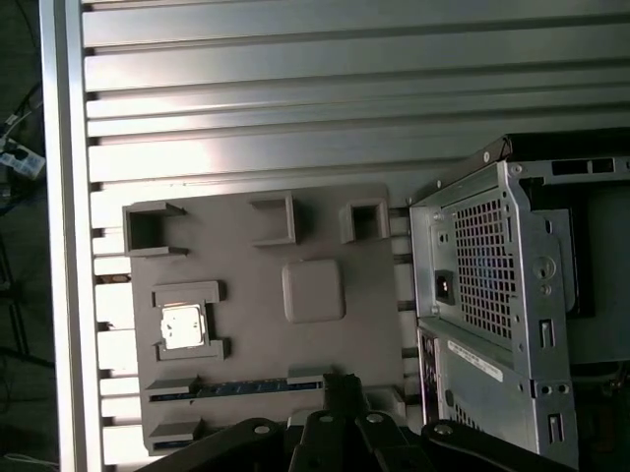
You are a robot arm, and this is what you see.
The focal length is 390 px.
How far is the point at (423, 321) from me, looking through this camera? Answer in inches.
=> 12.1 in
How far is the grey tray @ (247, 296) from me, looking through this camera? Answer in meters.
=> 0.324 m
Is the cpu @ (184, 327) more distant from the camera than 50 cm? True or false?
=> False
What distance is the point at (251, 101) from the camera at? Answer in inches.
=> 13.3 in
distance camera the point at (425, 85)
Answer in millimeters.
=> 339 mm
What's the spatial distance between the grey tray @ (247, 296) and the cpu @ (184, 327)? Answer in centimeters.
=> 5.5 cm
